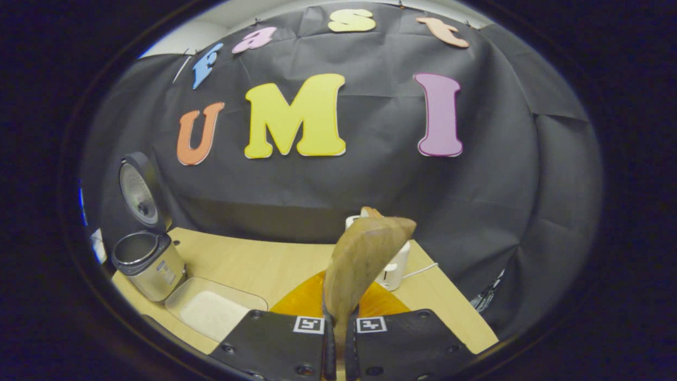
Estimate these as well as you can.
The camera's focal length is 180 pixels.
distance between the spot at (218,122) and the spot at (274,216) (cm) = 47
the spot at (284,159) farther than the spot at (374,326) by (cm) = 48
sensor-to-spot at (339,279) distance (cm) = 8
camera depth of the spot at (386,110) (cm) = 47
the spot at (274,216) z distance from camera (cm) = 59
Euclidean distance the spot at (386,110) to the spot at (284,159) (cm) = 35
